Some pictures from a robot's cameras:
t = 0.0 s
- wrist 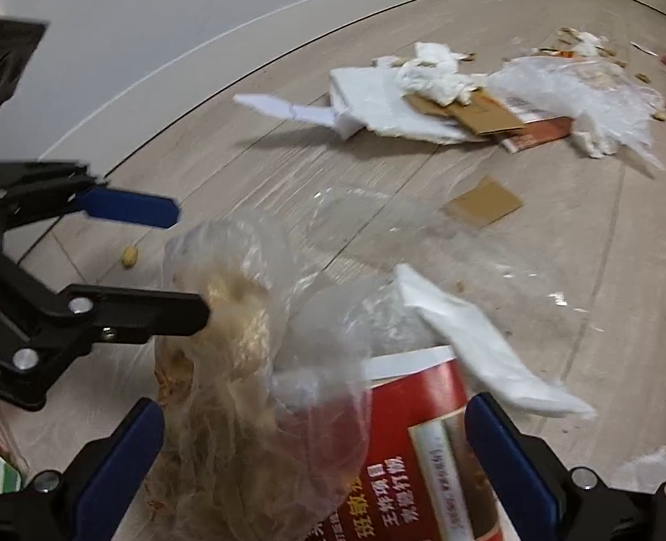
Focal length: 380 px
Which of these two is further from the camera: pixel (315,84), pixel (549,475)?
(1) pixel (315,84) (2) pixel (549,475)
1
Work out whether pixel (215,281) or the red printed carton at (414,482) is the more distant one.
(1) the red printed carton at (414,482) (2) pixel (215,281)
2
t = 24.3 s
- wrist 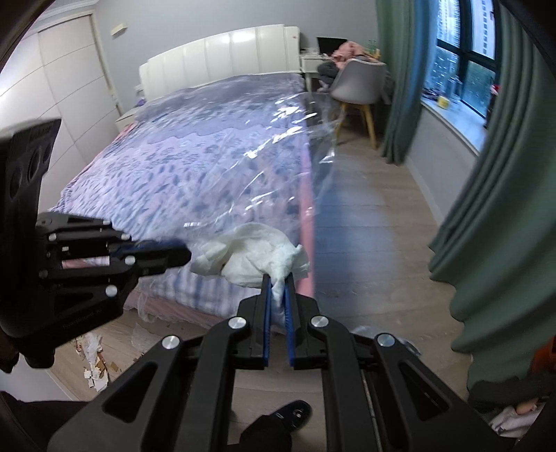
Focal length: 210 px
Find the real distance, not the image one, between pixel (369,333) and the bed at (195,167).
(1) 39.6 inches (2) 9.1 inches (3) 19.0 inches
1
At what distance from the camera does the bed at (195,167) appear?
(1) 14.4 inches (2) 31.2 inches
2
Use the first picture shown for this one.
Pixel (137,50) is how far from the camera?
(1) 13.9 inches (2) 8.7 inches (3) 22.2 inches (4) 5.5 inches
1
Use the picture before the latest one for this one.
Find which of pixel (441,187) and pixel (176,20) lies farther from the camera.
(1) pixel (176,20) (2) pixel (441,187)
1
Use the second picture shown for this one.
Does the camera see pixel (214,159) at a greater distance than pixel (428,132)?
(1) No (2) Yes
1
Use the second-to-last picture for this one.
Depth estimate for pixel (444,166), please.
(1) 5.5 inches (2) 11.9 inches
2
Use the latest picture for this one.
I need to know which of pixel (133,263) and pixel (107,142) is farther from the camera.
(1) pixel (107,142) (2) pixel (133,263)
1
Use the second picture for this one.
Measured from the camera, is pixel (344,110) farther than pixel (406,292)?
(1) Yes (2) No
1
